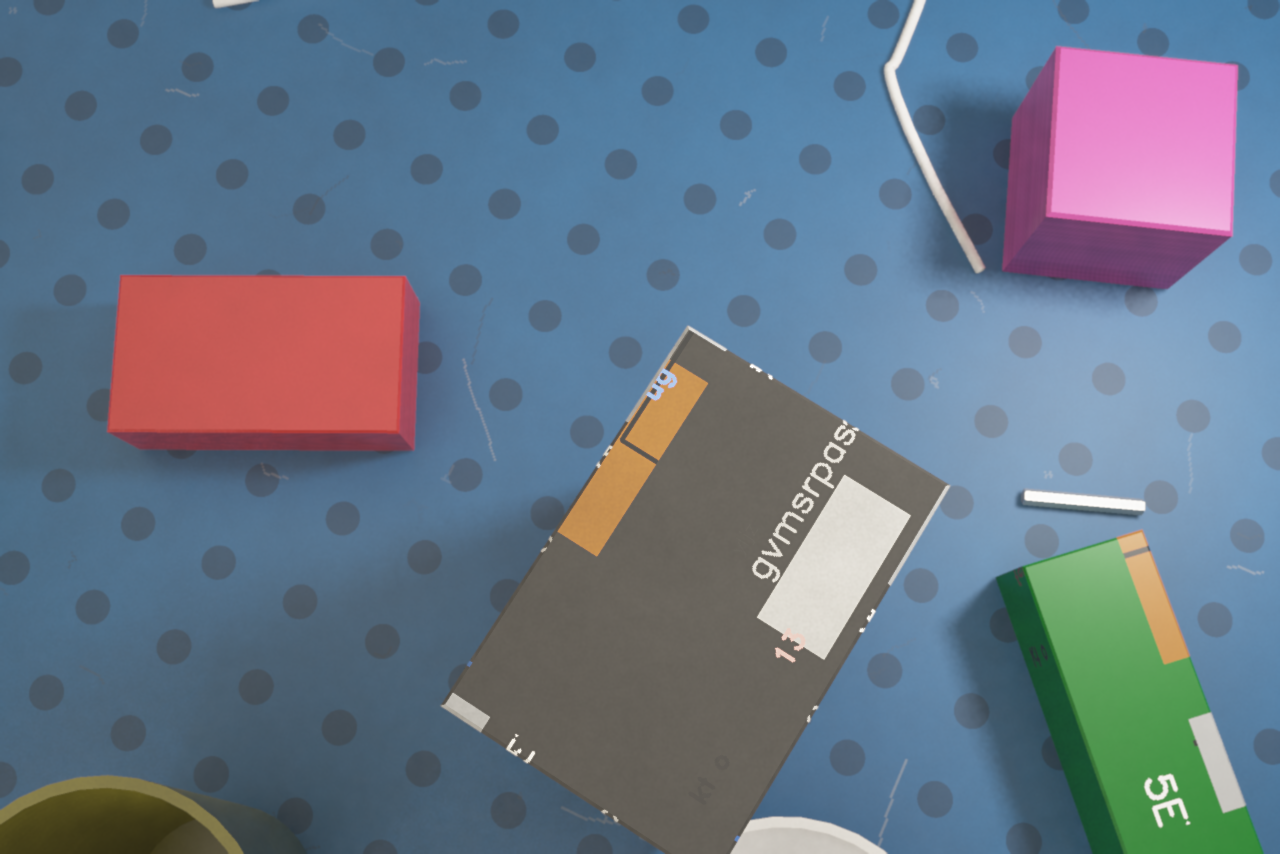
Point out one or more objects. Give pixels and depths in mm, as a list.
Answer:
- block [1121, 168]: 433 mm
- box [697, 600]: 294 mm

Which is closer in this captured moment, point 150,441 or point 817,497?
point 817,497

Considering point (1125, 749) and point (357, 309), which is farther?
point (357, 309)

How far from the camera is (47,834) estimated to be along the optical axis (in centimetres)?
37.3

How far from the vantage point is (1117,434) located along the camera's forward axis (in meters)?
0.474

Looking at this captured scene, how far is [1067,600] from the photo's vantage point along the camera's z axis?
42.8 centimetres

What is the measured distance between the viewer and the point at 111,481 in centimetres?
47.2

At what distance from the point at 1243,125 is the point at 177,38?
1.243 ft

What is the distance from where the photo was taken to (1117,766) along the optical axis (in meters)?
0.418

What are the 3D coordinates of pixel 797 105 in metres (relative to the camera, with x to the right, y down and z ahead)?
(0.056, -0.113, 0.499)

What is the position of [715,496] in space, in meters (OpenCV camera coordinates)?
(0.016, 0.015, 0.299)

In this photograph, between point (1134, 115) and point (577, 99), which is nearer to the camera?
point (1134, 115)

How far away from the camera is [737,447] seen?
0.301m

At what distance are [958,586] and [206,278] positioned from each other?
26.4 cm

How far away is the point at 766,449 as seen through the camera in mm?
301

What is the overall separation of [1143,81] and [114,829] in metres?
0.382

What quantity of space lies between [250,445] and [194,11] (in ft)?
0.537

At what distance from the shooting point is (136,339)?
0.450 metres
